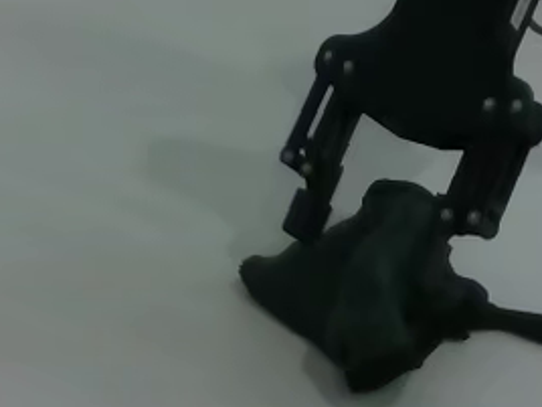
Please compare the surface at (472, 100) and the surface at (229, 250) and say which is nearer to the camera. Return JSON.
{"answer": "surface at (472, 100)"}
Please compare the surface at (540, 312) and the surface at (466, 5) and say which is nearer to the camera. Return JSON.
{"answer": "surface at (466, 5)"}
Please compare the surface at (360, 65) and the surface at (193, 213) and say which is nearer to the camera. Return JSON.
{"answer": "surface at (360, 65)"}
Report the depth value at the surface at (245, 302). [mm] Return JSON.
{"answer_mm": 484}
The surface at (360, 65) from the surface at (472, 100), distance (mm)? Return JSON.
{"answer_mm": 42}
